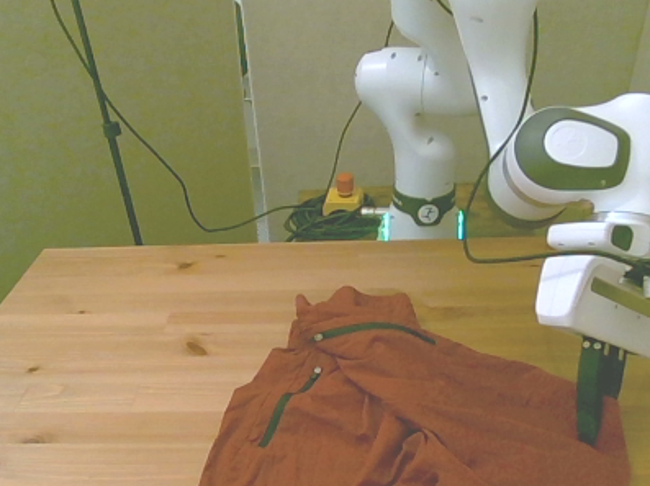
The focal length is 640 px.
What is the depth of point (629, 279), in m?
0.61
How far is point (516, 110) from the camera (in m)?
0.75
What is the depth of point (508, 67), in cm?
74.2
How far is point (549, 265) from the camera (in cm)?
59.8
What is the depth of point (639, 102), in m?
0.63
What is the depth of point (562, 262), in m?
0.59
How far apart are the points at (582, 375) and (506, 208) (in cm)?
20.1
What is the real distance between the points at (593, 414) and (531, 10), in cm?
42.9
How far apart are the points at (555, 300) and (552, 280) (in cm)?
2.0
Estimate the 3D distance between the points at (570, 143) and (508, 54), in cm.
18.0
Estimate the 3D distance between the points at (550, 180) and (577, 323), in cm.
14.1
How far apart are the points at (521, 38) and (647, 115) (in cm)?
17.5
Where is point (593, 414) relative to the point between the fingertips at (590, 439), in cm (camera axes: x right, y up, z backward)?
-0.2, 2.6, 1.2
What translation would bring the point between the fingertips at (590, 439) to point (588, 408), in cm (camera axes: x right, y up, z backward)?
-0.4, 3.2, 0.7
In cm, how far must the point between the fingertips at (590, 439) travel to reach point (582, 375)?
6.3
